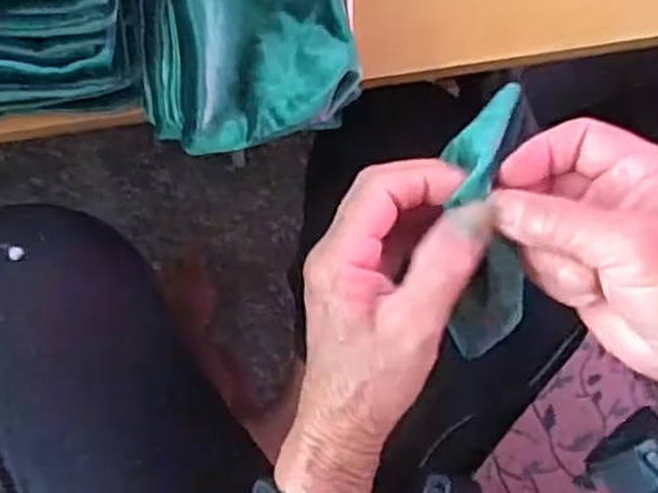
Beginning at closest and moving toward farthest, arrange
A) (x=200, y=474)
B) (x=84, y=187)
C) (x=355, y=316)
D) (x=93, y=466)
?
(x=355, y=316) < (x=93, y=466) < (x=200, y=474) < (x=84, y=187)

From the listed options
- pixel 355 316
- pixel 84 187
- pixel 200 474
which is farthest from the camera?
pixel 84 187

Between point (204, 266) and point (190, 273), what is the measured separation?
19 millimetres

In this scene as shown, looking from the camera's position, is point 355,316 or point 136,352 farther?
point 136,352

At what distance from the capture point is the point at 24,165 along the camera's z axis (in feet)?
2.793

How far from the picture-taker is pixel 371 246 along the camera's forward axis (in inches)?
13.19

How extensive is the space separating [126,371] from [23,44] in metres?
0.173

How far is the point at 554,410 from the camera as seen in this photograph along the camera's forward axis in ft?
1.475

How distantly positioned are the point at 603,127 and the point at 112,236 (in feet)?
0.817

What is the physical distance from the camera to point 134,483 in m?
0.367

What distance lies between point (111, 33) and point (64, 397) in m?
0.181

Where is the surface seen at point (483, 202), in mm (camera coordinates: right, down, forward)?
(66, -19, 333)

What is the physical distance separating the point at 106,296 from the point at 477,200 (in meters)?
0.193

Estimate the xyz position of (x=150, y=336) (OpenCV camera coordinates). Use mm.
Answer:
(-98, 49, 398)

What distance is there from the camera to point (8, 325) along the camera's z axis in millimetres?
340

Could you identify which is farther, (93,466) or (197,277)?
(197,277)

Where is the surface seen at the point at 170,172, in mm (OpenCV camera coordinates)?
(-194, -89, 886)

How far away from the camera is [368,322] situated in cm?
32.0

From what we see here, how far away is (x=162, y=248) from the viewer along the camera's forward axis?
890mm

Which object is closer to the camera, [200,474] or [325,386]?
[325,386]

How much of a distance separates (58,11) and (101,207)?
55.8 cm

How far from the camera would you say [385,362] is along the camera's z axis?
0.316m

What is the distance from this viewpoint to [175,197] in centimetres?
88.8
